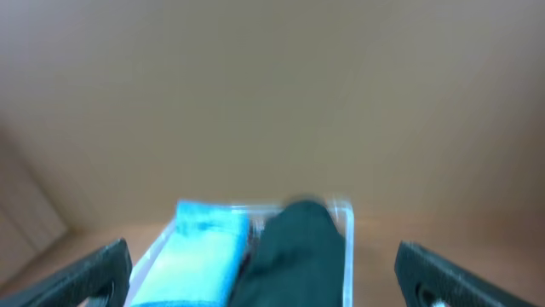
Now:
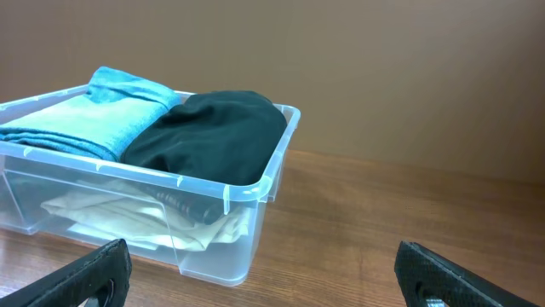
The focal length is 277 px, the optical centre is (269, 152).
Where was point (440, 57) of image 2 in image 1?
[475, 114]
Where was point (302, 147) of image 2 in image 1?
[360, 212]
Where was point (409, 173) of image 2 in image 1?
[473, 221]
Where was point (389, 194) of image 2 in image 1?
[457, 257]
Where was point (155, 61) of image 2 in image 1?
[215, 171]
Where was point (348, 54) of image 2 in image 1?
[381, 131]
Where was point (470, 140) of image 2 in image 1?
[533, 176]
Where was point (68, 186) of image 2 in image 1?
out of view
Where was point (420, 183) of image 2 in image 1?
[488, 234]
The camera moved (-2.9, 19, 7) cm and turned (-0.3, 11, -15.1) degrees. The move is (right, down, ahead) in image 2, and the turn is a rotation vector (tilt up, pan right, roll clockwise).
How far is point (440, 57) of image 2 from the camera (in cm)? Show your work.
In image 1: (475, 114)
Lens distortion: small
With the camera's turn undone = (475, 114) rotated by (0.3, -11, 15.1) degrees = (405, 159)
Disparity in y = 159 − 57 = 102 px
Pixels from centre = 159 − 152 = 7 px
Depth = (focal length × move down − pixels from centre × move ahead) / disparity = (277 × 19 − 7 × 7) / 102 = (5263 − 49) / 102 = 5214 / 102 = 51.1 cm
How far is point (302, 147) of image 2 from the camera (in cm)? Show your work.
In image 1: (360, 212)
Lens distortion: small
With the camera's turn undone = (360, 212) rotated by (0.3, -11, 15.1) degrees = (287, 222)
Disparity in y = 222 − 147 = 75 px
Pixels from centre = 222 − 152 = 70 px
Depth = (focal length × move down − pixels from centre × move ahead) / disparity = (277 × 19 − 70 × 7) / 75 = (5263 − 490) / 75 = 4773 / 75 = 63.6 cm
